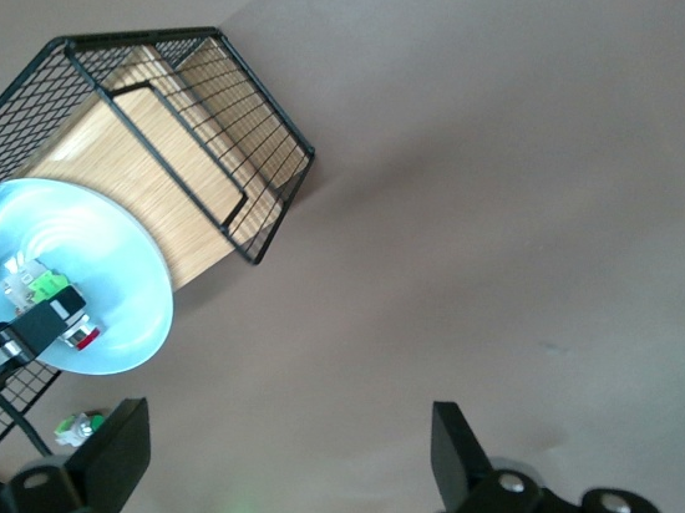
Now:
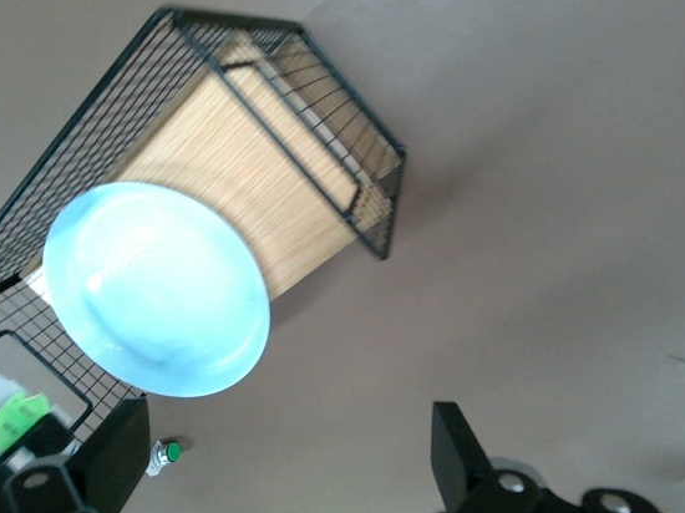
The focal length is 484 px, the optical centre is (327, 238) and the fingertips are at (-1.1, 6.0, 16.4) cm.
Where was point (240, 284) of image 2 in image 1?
[147, 274]
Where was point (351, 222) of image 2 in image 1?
[228, 235]
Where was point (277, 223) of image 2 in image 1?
[181, 221]
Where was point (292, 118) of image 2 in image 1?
[185, 135]
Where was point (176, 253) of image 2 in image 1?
[87, 243]
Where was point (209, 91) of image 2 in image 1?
[106, 110]
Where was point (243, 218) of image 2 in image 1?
[149, 215]
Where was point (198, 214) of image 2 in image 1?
[106, 210]
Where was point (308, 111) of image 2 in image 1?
[206, 124]
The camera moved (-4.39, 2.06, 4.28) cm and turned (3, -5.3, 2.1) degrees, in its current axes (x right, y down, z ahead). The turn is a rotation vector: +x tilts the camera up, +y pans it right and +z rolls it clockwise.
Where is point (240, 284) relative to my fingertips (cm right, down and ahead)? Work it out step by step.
In image 1: (147, 274)
Lens distortion: small
With the camera's turn undone = (147, 274) rotated by (-3, 5.3, -2.1) degrees = (197, 304)
Parallax in x = 197 - 240 = -43 px
Pixels from centre = 197 - 327 = -130 px
Depth = (focal length * move right - pixels from centre * move ahead) / parallax = (484 * (-4.39) - (-130) * 4.28) / (-43) = (-2124.76 - (-556.4)) / (-43) = -1568.36 / (-43) = 36.5 cm
Right of the camera = (x - centre x) * depth / focal length = (240 - 327) * 36.5 / 484 = -6.6 cm
Down from the camera = (y - centre y) * depth / focal length = (284 - 238) * 36.5 / 484 = 3.5 cm
From the fingertips = (right, down, depth) - fingertips = (-6.6, 3.5, 36.5) - (-1.1, 6.0, 16.4) = (-5.5, -2.5, 20.1) cm
If I closed now, would that point be between the fingertips? no
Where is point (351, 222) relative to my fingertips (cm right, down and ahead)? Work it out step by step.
In image 1: (228, 235)
Lens distortion: small
With the camera's turn undone = (228, 235) rotated by (-3, 5.3, -2.1) degrees = (274, 263)
Parallax in x = 274 - 351 = -77 px
Pixels from centre = 274 - 327 = -53 px
Depth = (focal length * move right - pixels from centre * move ahead) / parallax = (484 * (-4.39) - (-53) * 4.28) / (-77) = (-2124.76 - (-226.84)) / (-77) = -1897.92 / (-77) = 24.6 cm
Right of the camera = (x - centre x) * depth / focal length = (351 - 327) * 24.6 / 484 = 1.2 cm
Down from the camera = (y - centre y) * depth / focal length = (222 - 238) * 24.6 / 484 = -0.8 cm
From the fingertips = (right, down, depth) - fingertips = (1.2, -0.8, 24.6) - (-1.1, 6.0, 16.4) = (2.3, -6.8, 8.2) cm
If I closed now, would that point be between the fingertips? no
